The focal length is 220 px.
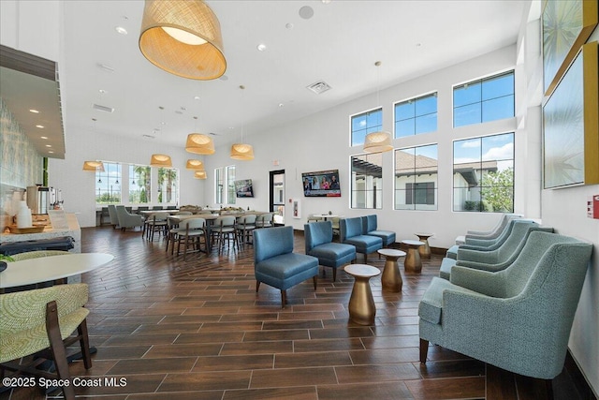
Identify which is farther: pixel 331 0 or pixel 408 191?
pixel 408 191

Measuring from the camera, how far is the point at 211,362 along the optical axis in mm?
1738

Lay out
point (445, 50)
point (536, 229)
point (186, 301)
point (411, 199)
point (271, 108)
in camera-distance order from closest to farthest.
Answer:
1. point (536, 229)
2. point (186, 301)
3. point (445, 50)
4. point (411, 199)
5. point (271, 108)

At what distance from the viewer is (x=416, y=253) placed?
396 cm

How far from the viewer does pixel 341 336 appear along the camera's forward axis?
2.08m

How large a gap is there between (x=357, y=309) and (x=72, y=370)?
237 centimetres

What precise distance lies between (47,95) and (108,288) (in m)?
2.48

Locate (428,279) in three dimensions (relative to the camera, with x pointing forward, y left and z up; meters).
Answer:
(3.56, -2.04, -1.26)

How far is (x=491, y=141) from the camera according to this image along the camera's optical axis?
4699 millimetres

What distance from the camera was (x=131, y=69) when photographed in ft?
16.3

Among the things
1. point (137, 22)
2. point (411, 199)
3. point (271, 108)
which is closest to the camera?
point (137, 22)

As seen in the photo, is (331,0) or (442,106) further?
(442,106)

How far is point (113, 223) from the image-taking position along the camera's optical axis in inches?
365

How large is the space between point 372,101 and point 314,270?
17.4 ft

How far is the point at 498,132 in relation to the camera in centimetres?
456

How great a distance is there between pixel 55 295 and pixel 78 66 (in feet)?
19.4

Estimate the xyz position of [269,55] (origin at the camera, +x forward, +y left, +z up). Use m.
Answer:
(4.51, 0.61, 2.90)

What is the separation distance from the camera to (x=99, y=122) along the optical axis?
8414 millimetres

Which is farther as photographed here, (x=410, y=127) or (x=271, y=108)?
(x=271, y=108)

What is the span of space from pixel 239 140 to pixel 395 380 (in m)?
10.7

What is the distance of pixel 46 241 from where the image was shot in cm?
234

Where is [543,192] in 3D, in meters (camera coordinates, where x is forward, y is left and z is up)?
(2.49, -2.71, 0.08)

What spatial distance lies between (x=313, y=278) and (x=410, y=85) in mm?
5327
